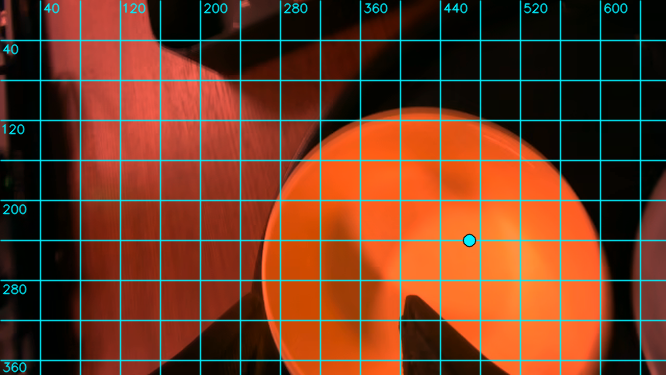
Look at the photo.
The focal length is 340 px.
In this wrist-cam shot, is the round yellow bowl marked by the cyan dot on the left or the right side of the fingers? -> Right.
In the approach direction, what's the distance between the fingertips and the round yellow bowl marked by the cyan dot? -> 6.1 cm.
